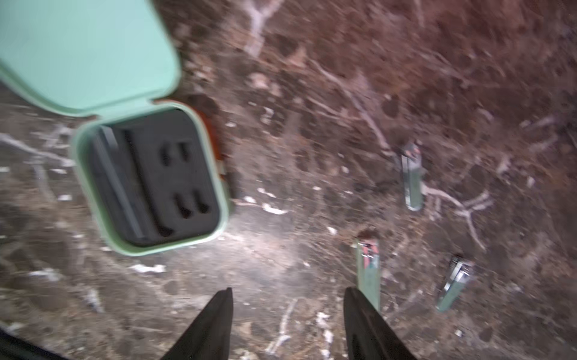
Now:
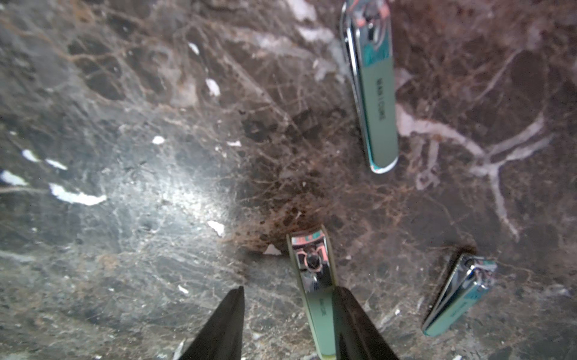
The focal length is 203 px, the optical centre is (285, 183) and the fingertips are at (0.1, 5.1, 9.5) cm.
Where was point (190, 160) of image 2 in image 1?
[328, 197]
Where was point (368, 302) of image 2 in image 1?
[404, 283]
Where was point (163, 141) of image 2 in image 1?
[318, 189]
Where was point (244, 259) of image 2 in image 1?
[341, 249]
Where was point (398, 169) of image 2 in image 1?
[421, 209]
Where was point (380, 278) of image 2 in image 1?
[411, 268]
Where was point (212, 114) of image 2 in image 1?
[342, 179]
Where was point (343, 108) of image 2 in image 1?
[397, 181]
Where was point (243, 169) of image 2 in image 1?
[350, 203]
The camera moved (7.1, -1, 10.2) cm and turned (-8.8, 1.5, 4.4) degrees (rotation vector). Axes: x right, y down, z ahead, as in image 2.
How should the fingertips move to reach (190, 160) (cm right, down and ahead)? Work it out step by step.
Same point in image 1: (328, 197)
Lens distortion: small
With the camera's turn undone = (328, 197) rotated by (8.8, -1.5, -4.4) degrees = (322, 163)
Disparity in x = 322 - 190 = 132 px
Pixels from centre = 322 - 285 = 37 px
Depth = (focal length × move right - pixels from centre × move ahead) / disparity = (203 × 7.1 - 37 × 10.2) / 132 = (1441.3 - 377.4) / 132 = 1063.9 / 132 = 8.1 cm
Right of the camera = (x - centre x) × depth / focal length = (190 - 285) × 8.1 / 203 = -3.8 cm
Down from the camera = (y - centre y) × depth / focal length = (160 - 183) × 8.1 / 203 = -0.9 cm
Offset = (right, down, depth) - fingertips = (-3.8, -0.9, 8.1) - (0.1, 5.1, 9.5) = (-3.9, -6.0, -1.4) cm
If I closed now, would that point be between the fingertips? no
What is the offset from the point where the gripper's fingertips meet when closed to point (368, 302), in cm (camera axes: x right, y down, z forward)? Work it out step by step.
Same point in image 1: (404, 283)
Lens distortion: small
With the camera's turn undone = (404, 283) rotated by (8.8, -1.5, -4.4) degrees = (396, 237)
Disparity in y = 237 - 302 = -65 px
Pixels from centre = 237 - 183 = 54 px
Depth = (focal length × move down - pixels from centre × move ahead) / disparity = (203 × (-1) - 54 × 10.2) / (-65) = (-203 - 550.8) / (-65) = -753.8 / (-65) = 11.6 cm
Right of the camera ≈ 4.8 cm
Down from the camera ≈ 6.3 cm
Offset = (right, down, depth) - fingertips = (4.8, 6.3, 11.6) - (0.1, 5.1, 9.5) = (4.7, 1.2, 2.1) cm
If I closed now, would that point be between the fingertips? no
